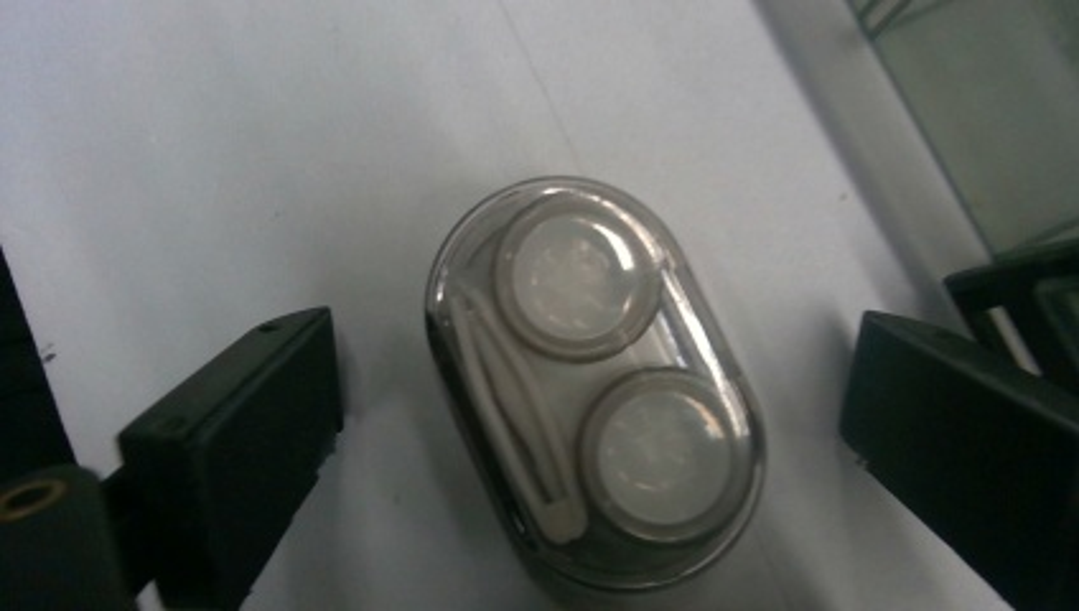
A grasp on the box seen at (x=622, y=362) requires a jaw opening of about 43mm.
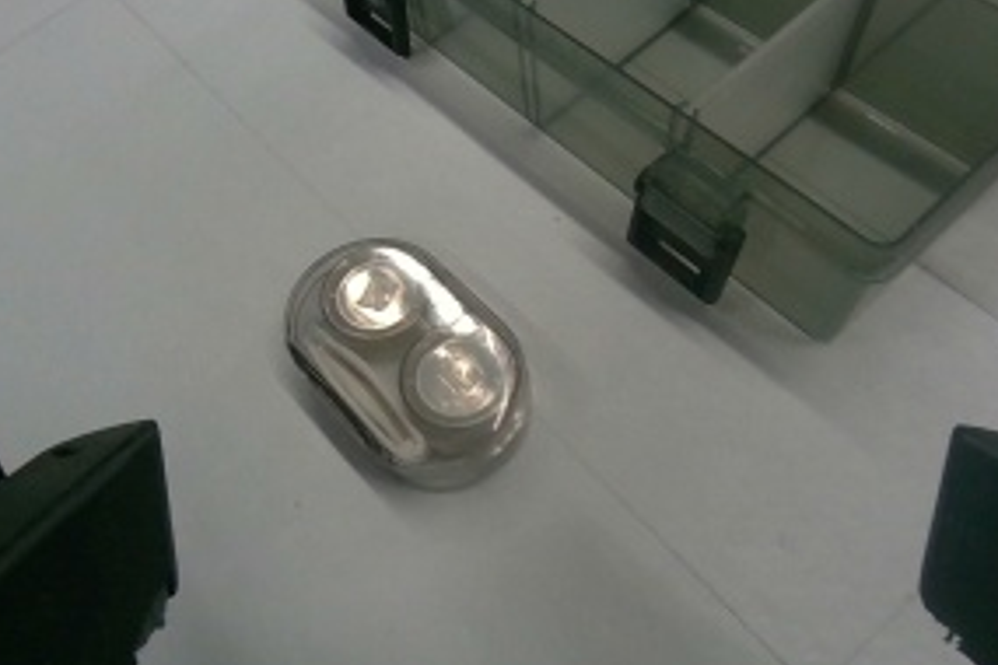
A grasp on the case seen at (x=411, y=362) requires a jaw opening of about 40mm.
